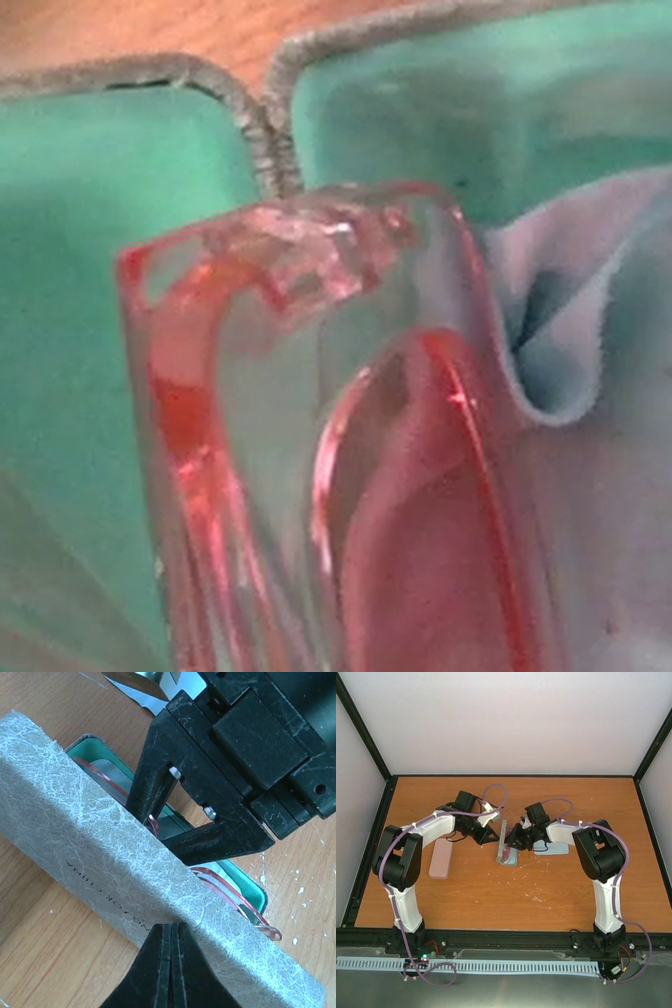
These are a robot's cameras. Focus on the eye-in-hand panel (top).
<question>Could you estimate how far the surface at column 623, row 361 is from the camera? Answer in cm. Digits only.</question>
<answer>8.0</answer>
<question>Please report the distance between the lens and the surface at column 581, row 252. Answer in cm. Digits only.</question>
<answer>8.1</answer>
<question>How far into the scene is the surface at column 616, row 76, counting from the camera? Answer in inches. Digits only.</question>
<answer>2.8</answer>
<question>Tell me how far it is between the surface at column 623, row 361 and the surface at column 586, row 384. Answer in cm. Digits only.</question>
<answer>0.4</answer>
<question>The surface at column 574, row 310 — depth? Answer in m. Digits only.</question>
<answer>0.082</answer>
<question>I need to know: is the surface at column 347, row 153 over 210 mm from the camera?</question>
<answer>No</answer>
